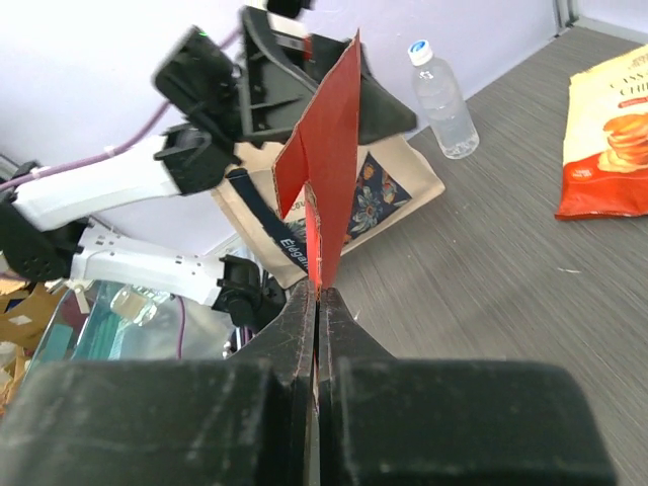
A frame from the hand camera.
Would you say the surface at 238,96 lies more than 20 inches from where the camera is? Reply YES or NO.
NO

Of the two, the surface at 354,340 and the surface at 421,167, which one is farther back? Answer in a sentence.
Out of the surface at 354,340 and the surface at 421,167, the one further from the camera is the surface at 421,167.

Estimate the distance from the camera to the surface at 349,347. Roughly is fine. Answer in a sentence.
The surface at 349,347 is at a depth of 3 inches.

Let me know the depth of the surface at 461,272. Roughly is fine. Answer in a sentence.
Judging by eye, the surface at 461,272 is 22 inches from the camera.

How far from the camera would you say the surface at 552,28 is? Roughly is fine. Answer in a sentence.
The estimated depth of the surface at 552,28 from the camera is 31 inches.

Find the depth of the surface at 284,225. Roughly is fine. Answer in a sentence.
In this image, the depth of the surface at 284,225 is roughly 24 inches.

